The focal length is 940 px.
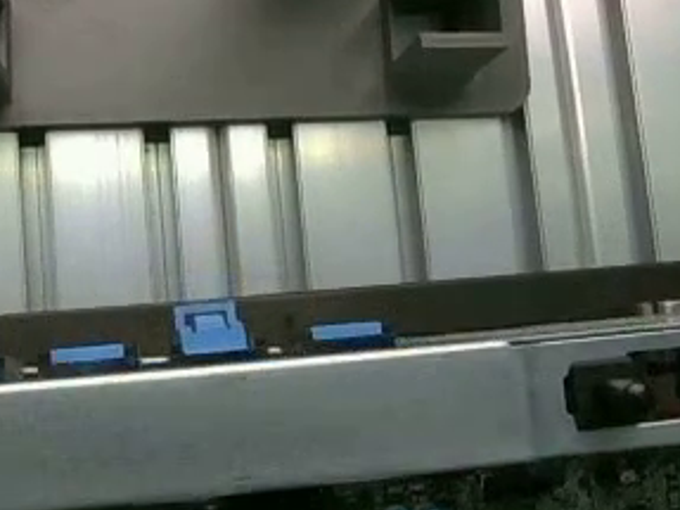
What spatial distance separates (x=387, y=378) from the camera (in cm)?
13.0

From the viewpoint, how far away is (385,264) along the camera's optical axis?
30.8 cm

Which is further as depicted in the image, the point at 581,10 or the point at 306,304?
the point at 581,10

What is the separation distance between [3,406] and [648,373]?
9.0cm

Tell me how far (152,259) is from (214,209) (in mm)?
26

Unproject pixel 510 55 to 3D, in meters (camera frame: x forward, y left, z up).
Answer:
(0.321, -0.057, 0.068)

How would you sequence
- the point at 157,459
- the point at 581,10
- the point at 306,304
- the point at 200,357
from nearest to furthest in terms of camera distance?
the point at 157,459 → the point at 200,357 → the point at 306,304 → the point at 581,10

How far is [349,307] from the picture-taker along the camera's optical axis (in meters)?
0.29

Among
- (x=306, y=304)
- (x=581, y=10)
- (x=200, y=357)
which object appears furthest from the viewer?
(x=581, y=10)

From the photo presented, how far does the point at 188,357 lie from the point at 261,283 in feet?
0.51

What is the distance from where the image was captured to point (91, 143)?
0.967 ft

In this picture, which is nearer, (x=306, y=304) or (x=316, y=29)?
(x=306, y=304)

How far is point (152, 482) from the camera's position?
0.400 feet

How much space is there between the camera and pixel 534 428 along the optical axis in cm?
13.4

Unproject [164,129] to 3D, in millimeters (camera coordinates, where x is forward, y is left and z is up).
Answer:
(300, 57, 41)

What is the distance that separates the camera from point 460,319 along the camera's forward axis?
11.51 inches

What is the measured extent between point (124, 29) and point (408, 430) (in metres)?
0.21

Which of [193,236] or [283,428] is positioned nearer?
[283,428]

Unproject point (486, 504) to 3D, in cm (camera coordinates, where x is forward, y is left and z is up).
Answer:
(28.6, -4.3, -7.4)

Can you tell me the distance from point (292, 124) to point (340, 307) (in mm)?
64

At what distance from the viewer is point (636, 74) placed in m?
0.33

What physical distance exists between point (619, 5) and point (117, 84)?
0.583ft

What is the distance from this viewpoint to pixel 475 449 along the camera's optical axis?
5.17 inches
